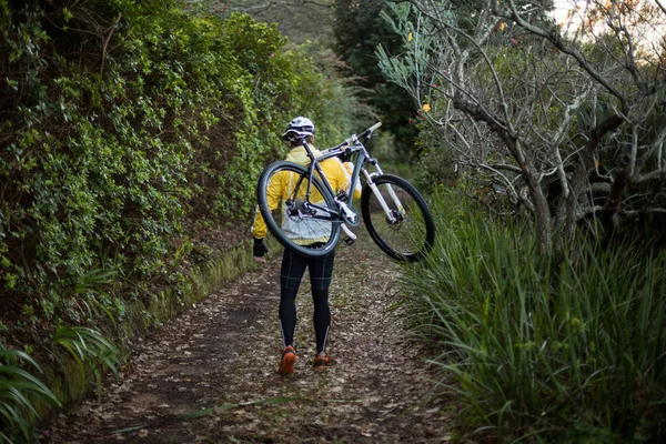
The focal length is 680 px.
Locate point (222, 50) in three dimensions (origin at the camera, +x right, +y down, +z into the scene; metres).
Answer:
(-1.46, -2.27, 9.07)

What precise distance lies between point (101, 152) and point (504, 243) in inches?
129

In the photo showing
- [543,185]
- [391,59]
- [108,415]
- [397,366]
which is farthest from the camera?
[391,59]

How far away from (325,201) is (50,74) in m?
2.31

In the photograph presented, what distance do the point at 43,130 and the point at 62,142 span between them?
20cm

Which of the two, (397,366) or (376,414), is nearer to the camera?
(376,414)

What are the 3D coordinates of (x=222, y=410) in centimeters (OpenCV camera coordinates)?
(-79, 135, 489)

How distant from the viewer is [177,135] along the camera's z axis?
24.3 feet

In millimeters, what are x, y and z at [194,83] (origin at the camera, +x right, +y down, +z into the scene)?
(-1600, -1600, 7922)

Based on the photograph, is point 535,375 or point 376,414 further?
point 376,414

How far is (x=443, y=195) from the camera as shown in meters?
10.2

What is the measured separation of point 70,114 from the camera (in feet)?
15.8

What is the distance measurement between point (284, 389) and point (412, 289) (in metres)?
1.69

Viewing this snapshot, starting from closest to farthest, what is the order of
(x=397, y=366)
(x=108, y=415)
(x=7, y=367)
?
(x=7, y=367) → (x=108, y=415) → (x=397, y=366)

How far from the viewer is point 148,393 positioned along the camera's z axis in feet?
17.4

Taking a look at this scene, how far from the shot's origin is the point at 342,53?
25.3 metres

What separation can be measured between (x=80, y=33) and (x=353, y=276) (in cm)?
615

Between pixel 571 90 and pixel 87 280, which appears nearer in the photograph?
pixel 87 280

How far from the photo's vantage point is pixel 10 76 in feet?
14.3

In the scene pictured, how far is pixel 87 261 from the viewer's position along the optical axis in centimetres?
516

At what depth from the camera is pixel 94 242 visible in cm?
552

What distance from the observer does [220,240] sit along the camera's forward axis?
31.4 ft

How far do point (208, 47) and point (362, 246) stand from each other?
21.1 feet
